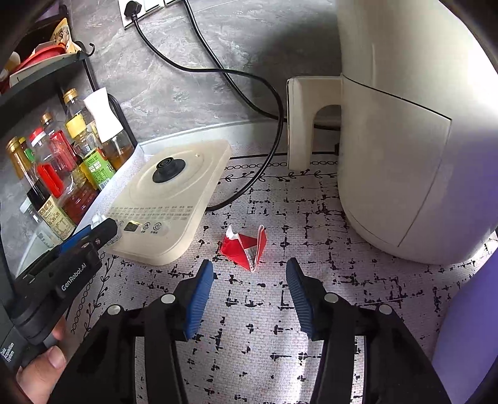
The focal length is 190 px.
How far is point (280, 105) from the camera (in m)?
0.18
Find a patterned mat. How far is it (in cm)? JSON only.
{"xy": [249, 326], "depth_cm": 13.4}
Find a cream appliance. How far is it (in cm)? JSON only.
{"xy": [404, 155], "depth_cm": 8.2}
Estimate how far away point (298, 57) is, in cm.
19.8
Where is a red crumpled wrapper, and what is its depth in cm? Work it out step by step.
Pixel: (245, 246)
Opposite edges: (224, 236), (263, 251)
Span in the image = √((263 - 224)² + (251 - 236)²) = 42 px
Physical span ≈ 4.3 cm
Distance from the camera = focal length × physical span / span in the image = 190 × 4.3 / 42 = 19.5 cm
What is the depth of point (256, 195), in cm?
23.6
